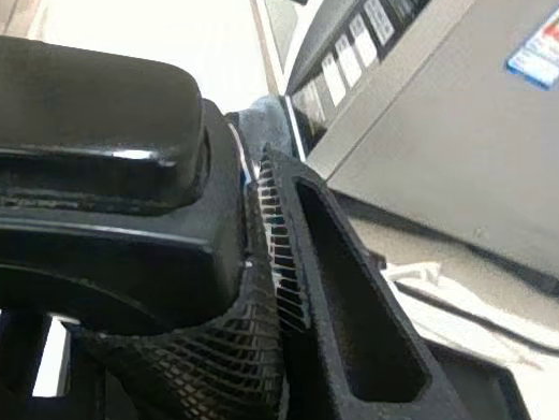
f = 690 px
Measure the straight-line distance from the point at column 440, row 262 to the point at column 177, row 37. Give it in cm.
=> 33.8 centimeters
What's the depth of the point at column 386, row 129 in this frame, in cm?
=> 57.2 centimeters
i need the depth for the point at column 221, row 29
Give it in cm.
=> 79.2 centimeters
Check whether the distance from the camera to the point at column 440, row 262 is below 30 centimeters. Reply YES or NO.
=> NO
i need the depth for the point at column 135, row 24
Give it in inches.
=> 27.2 inches
